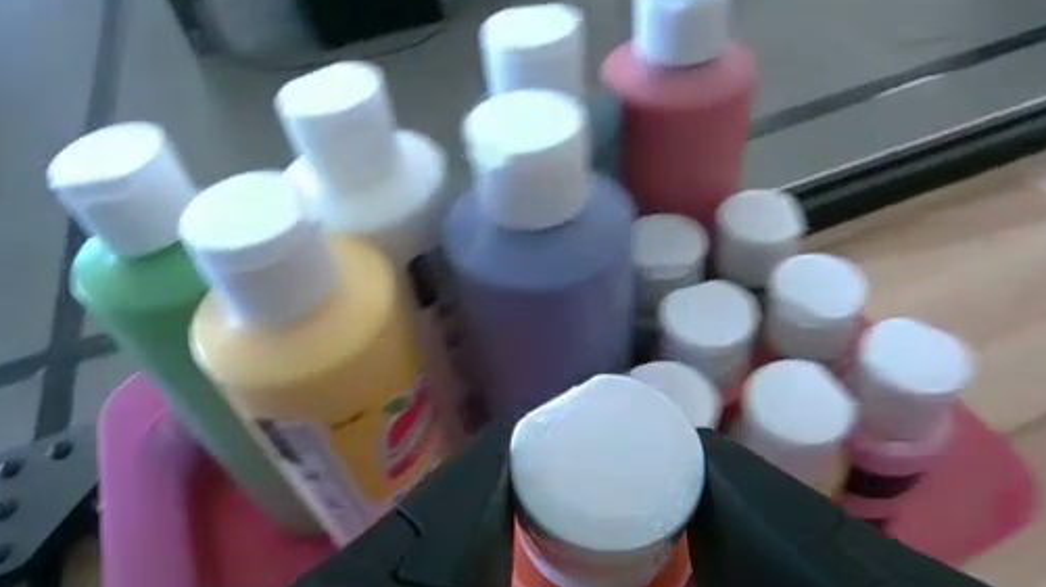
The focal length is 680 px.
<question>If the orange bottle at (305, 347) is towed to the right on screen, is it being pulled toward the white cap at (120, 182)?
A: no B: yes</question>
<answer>A: no</answer>
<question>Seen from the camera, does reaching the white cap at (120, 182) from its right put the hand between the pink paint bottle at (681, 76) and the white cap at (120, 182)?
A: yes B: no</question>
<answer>A: yes</answer>
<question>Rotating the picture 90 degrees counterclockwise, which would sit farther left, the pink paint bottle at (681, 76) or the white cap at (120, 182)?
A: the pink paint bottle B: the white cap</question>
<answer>A: the pink paint bottle</answer>
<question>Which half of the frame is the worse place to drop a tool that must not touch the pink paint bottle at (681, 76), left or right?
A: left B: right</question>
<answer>B: right</answer>
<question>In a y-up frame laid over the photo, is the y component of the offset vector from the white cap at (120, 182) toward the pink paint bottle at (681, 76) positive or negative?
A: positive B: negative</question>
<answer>A: positive</answer>
